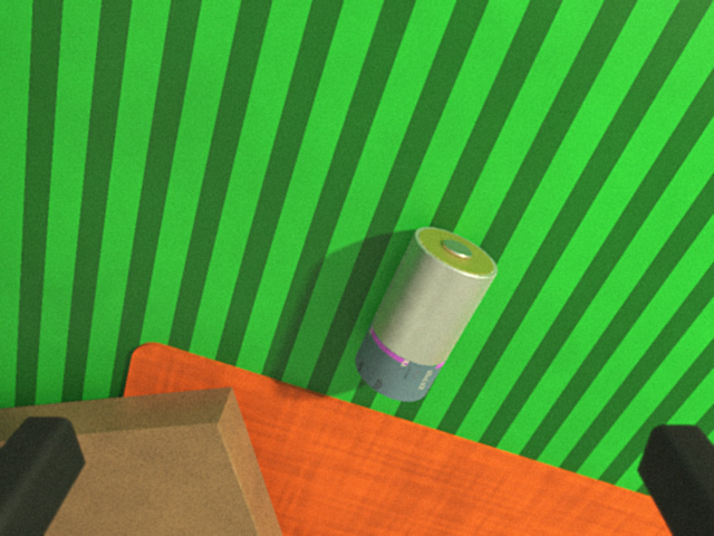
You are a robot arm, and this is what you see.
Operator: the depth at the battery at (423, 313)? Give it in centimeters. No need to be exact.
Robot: 19cm
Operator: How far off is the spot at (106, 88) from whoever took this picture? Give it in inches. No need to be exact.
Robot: 8in
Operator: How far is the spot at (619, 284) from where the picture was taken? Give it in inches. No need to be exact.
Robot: 9in
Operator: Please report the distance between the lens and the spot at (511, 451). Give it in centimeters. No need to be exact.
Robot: 26cm
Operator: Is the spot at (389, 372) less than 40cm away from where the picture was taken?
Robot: yes
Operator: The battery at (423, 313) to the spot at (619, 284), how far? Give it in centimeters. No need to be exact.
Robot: 9cm
